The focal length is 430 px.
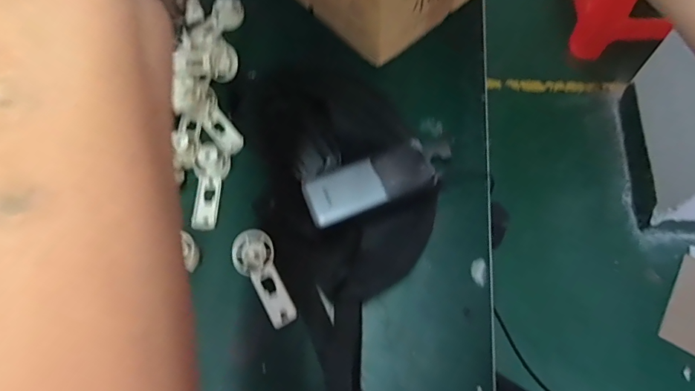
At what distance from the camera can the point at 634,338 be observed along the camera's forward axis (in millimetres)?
1080

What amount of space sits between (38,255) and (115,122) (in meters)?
0.05

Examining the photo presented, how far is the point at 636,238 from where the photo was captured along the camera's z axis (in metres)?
1.18

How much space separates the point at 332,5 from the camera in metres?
0.52

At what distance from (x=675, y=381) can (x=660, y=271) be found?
10.78 inches

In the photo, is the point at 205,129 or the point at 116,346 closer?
the point at 116,346

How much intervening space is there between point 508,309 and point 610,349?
0.853 feet

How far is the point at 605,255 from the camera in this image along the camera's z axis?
116.4 centimetres

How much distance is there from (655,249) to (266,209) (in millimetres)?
1185

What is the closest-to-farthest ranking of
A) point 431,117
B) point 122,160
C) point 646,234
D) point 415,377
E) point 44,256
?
1. point 44,256
2. point 122,160
3. point 415,377
4. point 431,117
5. point 646,234

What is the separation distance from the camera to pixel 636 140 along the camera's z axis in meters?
1.26

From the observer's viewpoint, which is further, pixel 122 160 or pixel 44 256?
pixel 122 160

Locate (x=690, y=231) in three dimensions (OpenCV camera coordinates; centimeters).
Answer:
(95.4, 10.0, 116.3)

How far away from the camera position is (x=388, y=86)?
52.1cm

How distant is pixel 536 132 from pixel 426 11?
38.75 inches

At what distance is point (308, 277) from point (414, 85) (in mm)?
270

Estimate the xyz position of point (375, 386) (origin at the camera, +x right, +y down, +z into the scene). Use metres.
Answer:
(0.027, 0.179, 0.399)

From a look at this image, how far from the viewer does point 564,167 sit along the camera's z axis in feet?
4.31

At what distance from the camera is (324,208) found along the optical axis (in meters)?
0.41

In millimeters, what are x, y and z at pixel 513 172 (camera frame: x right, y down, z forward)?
(519, -71, 1317)

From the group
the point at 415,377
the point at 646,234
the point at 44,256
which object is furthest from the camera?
the point at 646,234

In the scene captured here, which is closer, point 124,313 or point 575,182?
point 124,313

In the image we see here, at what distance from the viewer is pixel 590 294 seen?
44.81 inches
